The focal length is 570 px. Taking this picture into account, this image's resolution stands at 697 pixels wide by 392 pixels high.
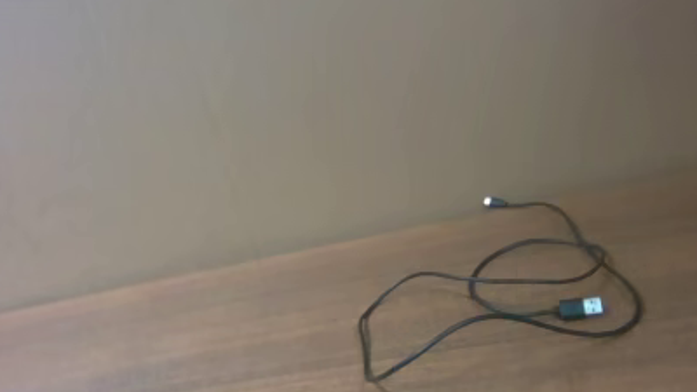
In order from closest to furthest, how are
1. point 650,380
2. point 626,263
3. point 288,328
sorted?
point 650,380 → point 626,263 → point 288,328

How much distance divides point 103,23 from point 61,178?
18.9cm

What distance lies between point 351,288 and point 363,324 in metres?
0.070

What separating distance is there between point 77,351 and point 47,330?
0.093m

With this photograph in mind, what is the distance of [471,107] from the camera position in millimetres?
594

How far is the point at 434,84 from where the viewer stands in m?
0.589

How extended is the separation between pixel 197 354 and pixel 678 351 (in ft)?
1.262

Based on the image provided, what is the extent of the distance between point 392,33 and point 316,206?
0.208m

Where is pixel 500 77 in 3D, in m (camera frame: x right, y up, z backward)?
(0.157, 0.120, -0.579)

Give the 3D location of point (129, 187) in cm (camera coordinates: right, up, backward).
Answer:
(-25.0, 0.9, -67.0)

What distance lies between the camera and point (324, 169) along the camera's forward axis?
2.091ft

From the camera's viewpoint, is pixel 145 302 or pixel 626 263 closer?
pixel 626 263

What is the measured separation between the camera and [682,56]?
55.1 centimetres

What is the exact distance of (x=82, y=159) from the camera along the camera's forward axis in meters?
0.663

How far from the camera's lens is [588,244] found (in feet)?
1.602

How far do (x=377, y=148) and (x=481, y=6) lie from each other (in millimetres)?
178

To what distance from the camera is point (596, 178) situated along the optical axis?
0.607 metres

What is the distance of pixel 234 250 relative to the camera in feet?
2.252

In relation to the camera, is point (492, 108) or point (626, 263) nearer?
point (626, 263)

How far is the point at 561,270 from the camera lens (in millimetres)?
466

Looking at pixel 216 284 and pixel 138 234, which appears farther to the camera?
pixel 138 234

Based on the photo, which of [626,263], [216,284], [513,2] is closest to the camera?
[626,263]

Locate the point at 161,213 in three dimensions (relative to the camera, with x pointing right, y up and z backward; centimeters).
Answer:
(-21.8, -2.2, -67.9)
